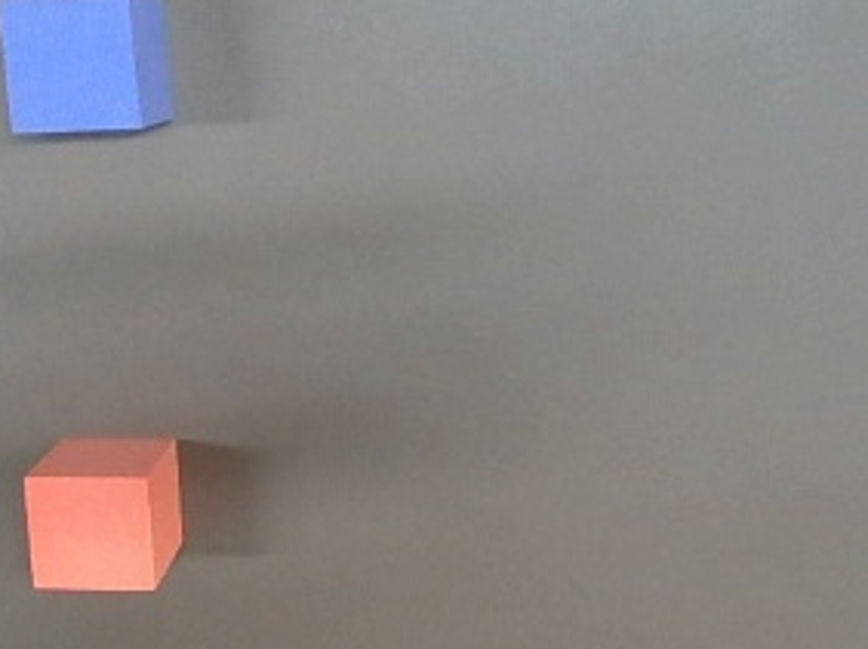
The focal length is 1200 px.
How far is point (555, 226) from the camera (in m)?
0.60
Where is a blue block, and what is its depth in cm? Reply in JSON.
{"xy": [87, 59], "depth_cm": 52.6}
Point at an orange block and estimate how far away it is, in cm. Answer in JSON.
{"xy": [106, 530], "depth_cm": 58.8}
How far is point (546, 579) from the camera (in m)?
0.65
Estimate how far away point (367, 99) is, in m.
0.59
